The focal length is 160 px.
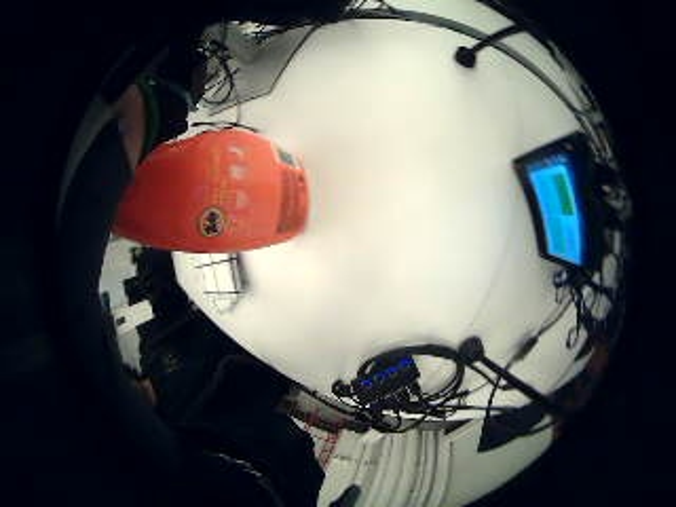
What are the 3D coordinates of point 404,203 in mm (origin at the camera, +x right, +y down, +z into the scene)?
(65, -43, 159)

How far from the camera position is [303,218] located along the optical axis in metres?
0.18

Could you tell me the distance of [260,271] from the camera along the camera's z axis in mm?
234

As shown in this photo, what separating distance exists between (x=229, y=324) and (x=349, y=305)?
0.31m

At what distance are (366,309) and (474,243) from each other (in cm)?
14.4

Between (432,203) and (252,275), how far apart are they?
0.28m

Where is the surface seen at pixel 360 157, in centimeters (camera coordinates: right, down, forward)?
(2.0, -10.0, 16.8)

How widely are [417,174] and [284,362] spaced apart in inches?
14.47

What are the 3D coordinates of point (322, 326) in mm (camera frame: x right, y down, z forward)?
(-30, 116, 208)

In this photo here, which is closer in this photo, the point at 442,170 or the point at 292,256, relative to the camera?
the point at 442,170

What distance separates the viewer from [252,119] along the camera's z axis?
0.713ft

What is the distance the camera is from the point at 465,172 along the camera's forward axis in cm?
13.2

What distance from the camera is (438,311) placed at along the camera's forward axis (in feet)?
0.52

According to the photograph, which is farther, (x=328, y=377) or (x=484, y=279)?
(x=328, y=377)

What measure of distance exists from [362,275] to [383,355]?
0.11 m

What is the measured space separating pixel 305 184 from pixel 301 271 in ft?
0.37

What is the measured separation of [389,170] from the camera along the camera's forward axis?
0.16 m

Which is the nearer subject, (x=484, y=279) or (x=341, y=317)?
(x=484, y=279)

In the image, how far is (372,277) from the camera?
0.586 ft

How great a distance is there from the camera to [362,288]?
0.18 metres

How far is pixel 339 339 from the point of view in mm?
202
